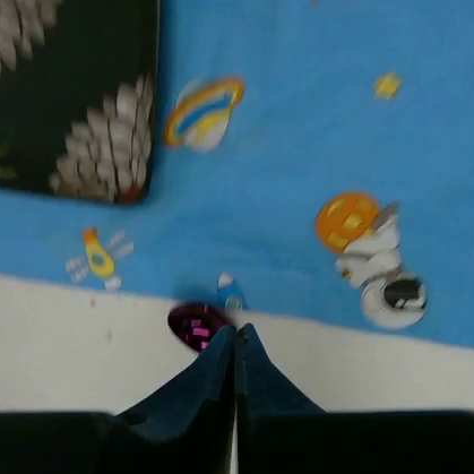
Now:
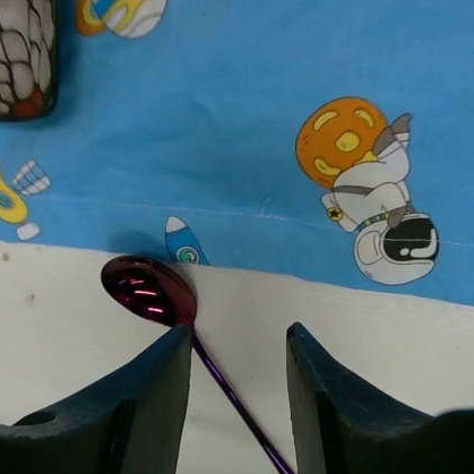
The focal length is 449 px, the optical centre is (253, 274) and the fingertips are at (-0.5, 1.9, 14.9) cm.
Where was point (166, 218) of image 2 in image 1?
[219, 274]
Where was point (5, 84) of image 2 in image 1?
[111, 181]
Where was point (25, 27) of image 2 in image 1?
[129, 143]
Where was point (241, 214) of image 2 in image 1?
[275, 272]
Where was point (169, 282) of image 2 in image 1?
[219, 323]
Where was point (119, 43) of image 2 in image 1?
[192, 153]
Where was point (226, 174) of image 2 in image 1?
[264, 244]
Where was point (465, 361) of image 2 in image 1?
[457, 393]
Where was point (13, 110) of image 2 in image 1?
[116, 199]
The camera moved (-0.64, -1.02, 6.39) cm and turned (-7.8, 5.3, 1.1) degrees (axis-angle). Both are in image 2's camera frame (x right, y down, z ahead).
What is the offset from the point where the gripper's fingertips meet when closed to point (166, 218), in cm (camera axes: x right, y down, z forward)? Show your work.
Same point in image 1: (219, 274)
Lens distortion: small
With the camera's turn undone = (219, 274) rotated by (7.8, -5.3, -1.1) degrees = (176, 213)
Disparity in x = 176 − 166 = 10 px
Pixels from centre = 176 − 253 = -77 px
Depth = (focal length × move right − pixels from centre × move ahead) / disparity = (449 × (-0.64) − (-77) × 6.39) / 10 = (-287.36 − (-492.03)) / 10 = 204.67 / 10 = 20.5 cm
Right of the camera = (x − centre x) × depth / focal length = (166 − 253) × 20.5 / 449 = -4.0 cm
Down from the camera = (y − centre y) × depth / focal length = (218 − 274) × 20.5 / 449 = -2.6 cm
Offset = (right, down, depth) − fingertips = (-4.0, -2.6, 20.5) − (-0.5, 1.9, 14.9) = (-3.5, -4.5, 5.6) cm
Is that point where the fingertips would close? no
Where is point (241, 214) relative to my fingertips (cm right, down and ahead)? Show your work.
Same point in image 1: (275, 272)
Lens distortion: small
With the camera's turn undone = (275, 272) rotated by (7.8, -5.3, -1.1) degrees = (233, 210)
Disparity in x = 233 − 241 = -8 px, too small to triangulate
Estimated depth ≈ 20.3 cm
Right of the camera = (x − centre x) × depth / focal length = (241 − 253) × 20.3 / 449 = -0.5 cm
Down from the camera = (y − centre y) × depth / focal length = (214 − 274) × 20.3 / 449 = -2.7 cm
Offset = (right, down, depth) − fingertips = (-0.5, -2.7, 20.3) − (-0.5, 1.9, 14.9) = (0.0, -4.6, 5.4) cm
Is that point where the fingertips would close? no
